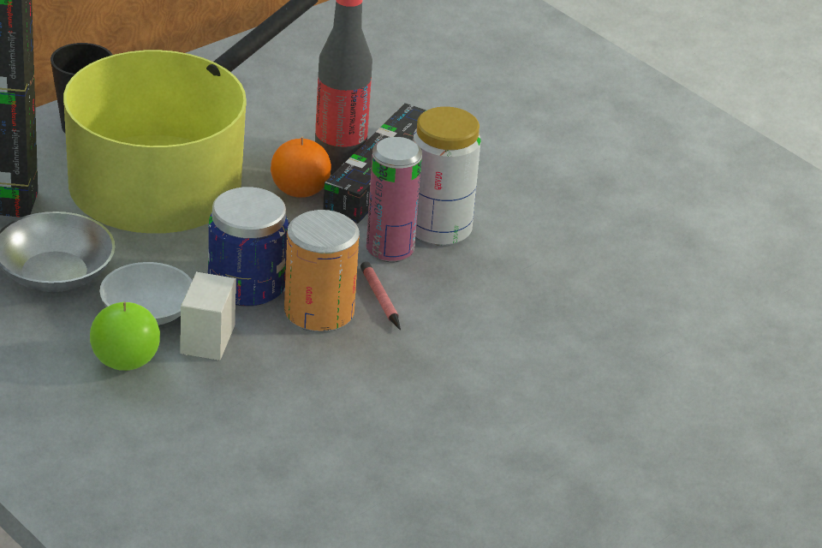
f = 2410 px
Question: How much distance lies between the can at column 393, row 199 and the jar at column 249, row 243, point to point in m?
Answer: 0.18 meters.

Question: Let me check the distance from the pot at column 160, row 116 to the bowl at column 148, row 288. Use m.
Answer: 0.30 meters.

Question: Let me know the depth of the bowl at column 148, row 288. Use m.
Answer: 2.56 meters.

Question: The pot at column 160, row 116 is how far from the camera in m?
Answer: 2.78 meters.

Question: Quick one: depth of the spot at column 461, row 220 in m?
Answer: 2.64 meters.

Question: From the spot at column 155, row 38, how far is the spot at column 49, row 228 in m?
Answer: 0.73 meters.

Question: Where along the depth axis is the jar at column 249, row 243, counting from the camera in m?
Answer: 2.50 meters.

